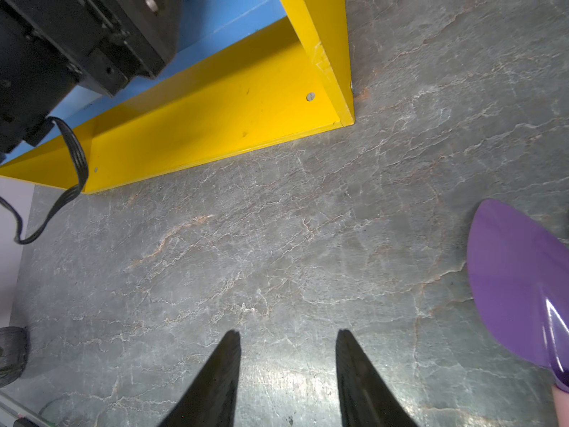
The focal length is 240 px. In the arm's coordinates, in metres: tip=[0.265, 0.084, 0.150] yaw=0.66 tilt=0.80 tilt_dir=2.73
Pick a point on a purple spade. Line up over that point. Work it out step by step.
Purple spade: pixel (540, 301)
Where the gripper would land: (355, 301)
Gap right in the picture ≈ 0.116 m
Gap up in the picture ≈ 0.010 m
Picture right, in the arm's axes = (cos(yaw), sin(yaw)) = (cos(0.66), sin(0.66)) = (0.790, 0.613)
Picture up, in the arm's axes = (-sin(yaw), cos(yaw)) = (-0.613, 0.790)
Move = gap right · picture right + gap up · picture up = 0.116 · (0.790, 0.613) + 0.010 · (-0.613, 0.790) = (0.086, 0.079) m
New position = tip + move = (0.265, 0.084) + (0.086, 0.079) = (0.351, 0.163) m
Length of the move = √(0.086² + 0.079²) = 0.117 m
Already lined up (within 0.02 m)? 0.117 ≥ 0.02, so no
